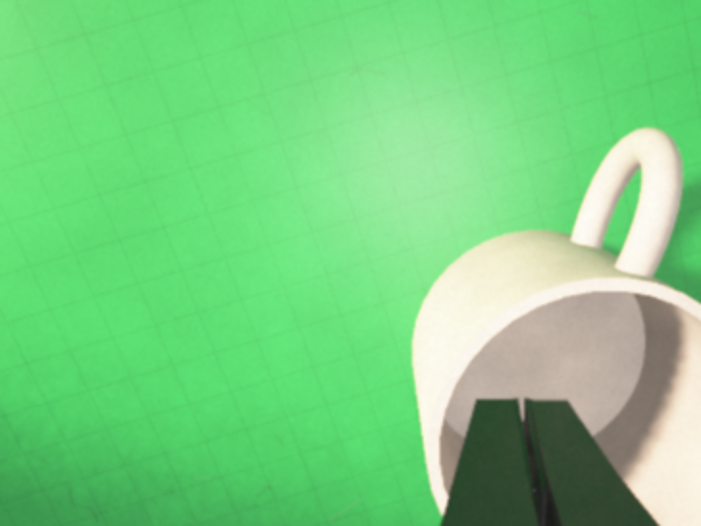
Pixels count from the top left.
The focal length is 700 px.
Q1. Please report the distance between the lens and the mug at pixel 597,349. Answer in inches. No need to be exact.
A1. approx. 9 inches

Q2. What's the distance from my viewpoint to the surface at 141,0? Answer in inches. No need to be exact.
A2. approx. 9 inches

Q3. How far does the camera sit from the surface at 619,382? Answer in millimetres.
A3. approx. 241 millimetres

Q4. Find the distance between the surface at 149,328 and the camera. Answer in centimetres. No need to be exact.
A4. approx. 25 centimetres

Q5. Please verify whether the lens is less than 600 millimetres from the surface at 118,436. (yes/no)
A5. yes

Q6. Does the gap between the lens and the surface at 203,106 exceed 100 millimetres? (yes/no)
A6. yes

